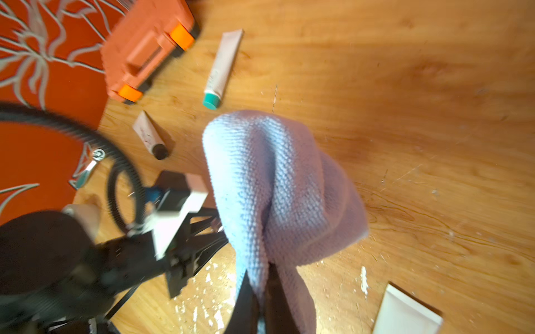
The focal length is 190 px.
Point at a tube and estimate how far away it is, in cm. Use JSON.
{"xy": [221, 66], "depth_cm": 36.4}
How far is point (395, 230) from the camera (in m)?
0.224
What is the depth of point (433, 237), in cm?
20.9
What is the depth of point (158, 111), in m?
0.453
